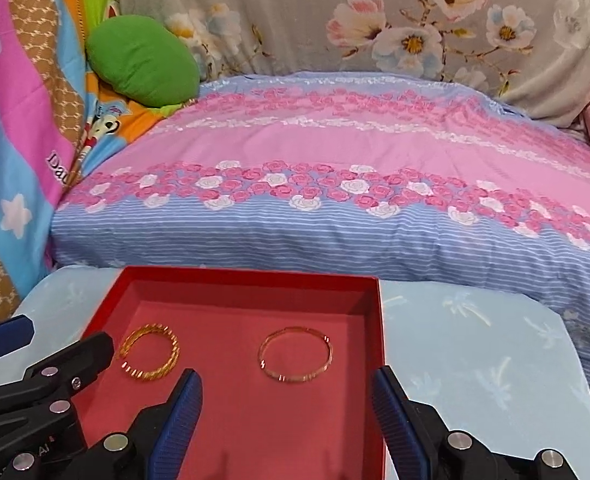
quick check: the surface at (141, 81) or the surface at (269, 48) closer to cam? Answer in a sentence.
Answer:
The surface at (141, 81) is closer to the camera.
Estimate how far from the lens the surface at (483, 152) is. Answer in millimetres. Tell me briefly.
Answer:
562 mm, roughly.
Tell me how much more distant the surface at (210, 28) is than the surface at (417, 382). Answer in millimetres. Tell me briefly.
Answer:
About 659 mm.
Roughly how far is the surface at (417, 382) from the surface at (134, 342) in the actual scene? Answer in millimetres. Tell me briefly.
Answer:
Around 258 mm.
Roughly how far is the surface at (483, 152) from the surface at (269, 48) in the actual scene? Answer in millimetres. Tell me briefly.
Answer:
Around 728 mm.
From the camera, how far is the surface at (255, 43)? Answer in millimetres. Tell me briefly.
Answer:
946 mm, roughly.
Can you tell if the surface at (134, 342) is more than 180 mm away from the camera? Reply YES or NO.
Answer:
YES
